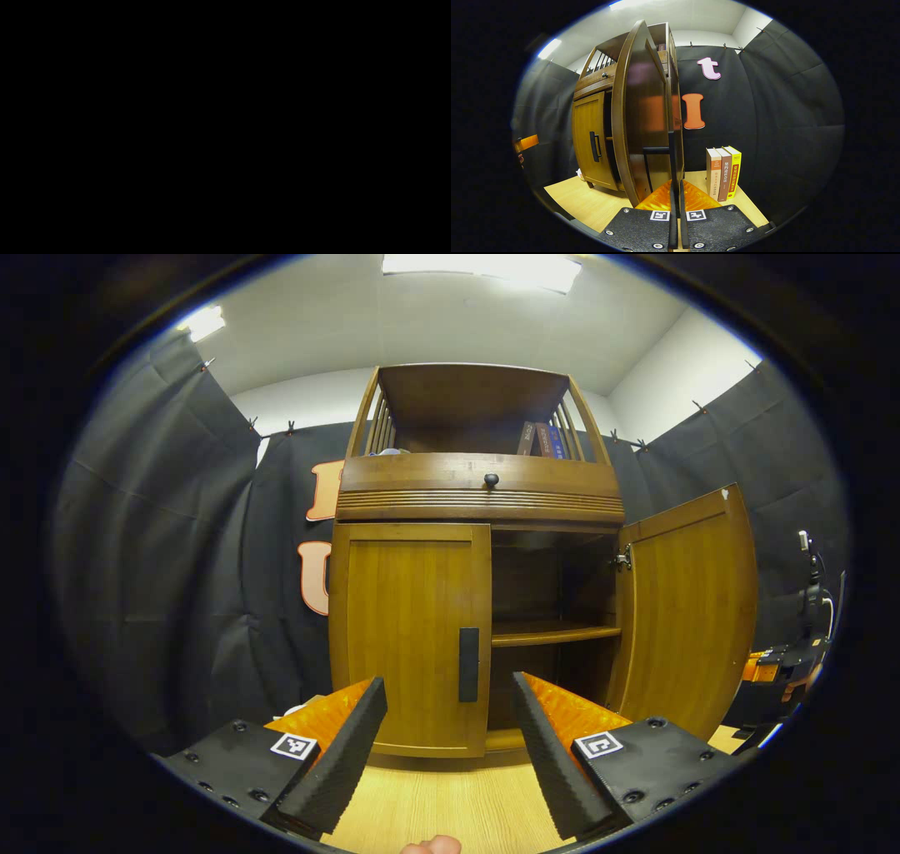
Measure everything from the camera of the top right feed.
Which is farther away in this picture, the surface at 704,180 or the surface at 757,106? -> The surface at 757,106.
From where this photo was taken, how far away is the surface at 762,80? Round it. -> ~0.66 m.
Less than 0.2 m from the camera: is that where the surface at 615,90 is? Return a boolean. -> True
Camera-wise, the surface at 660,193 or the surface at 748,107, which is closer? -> The surface at 660,193.
